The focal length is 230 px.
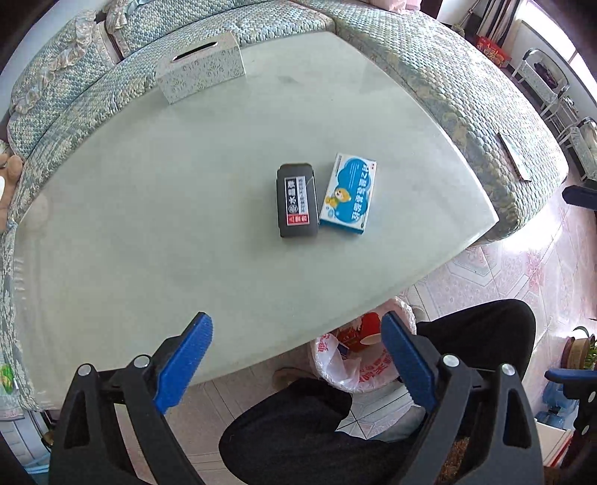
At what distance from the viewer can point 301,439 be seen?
1.066ft

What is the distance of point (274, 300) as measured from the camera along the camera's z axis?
0.963 ft

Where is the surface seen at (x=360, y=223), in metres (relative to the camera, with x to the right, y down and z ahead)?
(0.085, -0.036, 0.289)

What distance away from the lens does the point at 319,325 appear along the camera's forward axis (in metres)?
0.286

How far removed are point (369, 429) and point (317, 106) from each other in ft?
3.275

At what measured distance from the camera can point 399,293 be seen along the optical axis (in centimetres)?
29.3

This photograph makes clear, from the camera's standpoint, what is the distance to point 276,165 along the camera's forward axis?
1.095 ft

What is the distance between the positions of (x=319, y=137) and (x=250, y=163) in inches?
4.78

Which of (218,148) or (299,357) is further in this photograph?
(299,357)

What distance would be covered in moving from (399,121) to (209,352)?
1.650ft

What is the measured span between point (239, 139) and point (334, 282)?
27.7 cm

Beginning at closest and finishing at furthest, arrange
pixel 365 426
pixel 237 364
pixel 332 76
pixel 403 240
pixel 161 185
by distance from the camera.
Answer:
1. pixel 237 364
2. pixel 403 240
3. pixel 161 185
4. pixel 332 76
5. pixel 365 426

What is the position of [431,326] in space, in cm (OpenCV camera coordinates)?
(38.1, 21.2, 53.8)

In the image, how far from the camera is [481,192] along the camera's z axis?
0.318 metres

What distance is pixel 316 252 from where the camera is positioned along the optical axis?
30.4 cm

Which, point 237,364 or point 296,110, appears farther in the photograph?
point 296,110

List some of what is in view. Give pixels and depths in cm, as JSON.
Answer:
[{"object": "pale green table", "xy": [149, 223], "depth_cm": 32.3}, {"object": "dark grey box", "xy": [297, 200], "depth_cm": 29.2}, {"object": "blue-and-white box", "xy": [350, 194], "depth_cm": 29.6}, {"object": "patterned tissue box", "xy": [201, 67], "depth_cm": 32.8}]

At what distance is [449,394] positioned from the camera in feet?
0.163
